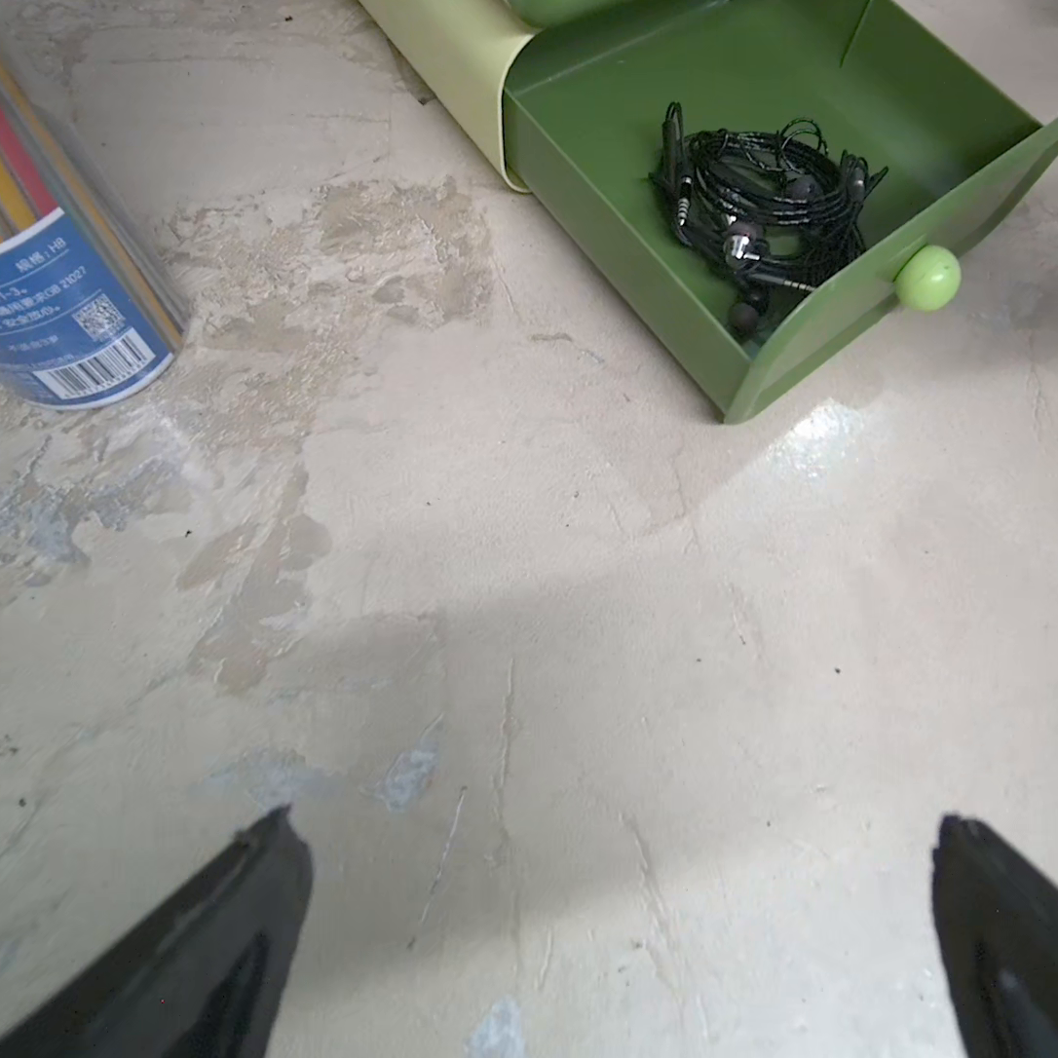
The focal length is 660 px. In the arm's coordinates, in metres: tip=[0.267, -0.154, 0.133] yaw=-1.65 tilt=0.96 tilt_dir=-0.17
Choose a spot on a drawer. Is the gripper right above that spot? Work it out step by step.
Drawer: at (763, 44)
Going straight down, the gripper lands at: (579, 852)
Gap right in the image ~ 0.092 m
Gap up in the image ~ 0.371 m
Image right, in the arm's axes = (cos(yaw), sin(yaw)) = (cos(-1.65), sin(-1.65)) = (-0.079, -0.997)
Image up, in the arm's axes = (-sin(yaw), cos(yaw)) = (0.997, -0.079)
Move = gap right * image right + gap up * image up = 0.092 * (-0.079, -0.997) + 0.371 * (0.997, -0.079) = (0.363, -0.121) m
Target = tip + move = (0.267, -0.154) + (0.363, -0.121) = (0.630, -0.275) m
Distance to move = sqrt(0.363**2 + (-0.121)**2) = 0.383 m
Lined up (within 0.02 m)? 0.383 >= 0.02, so no
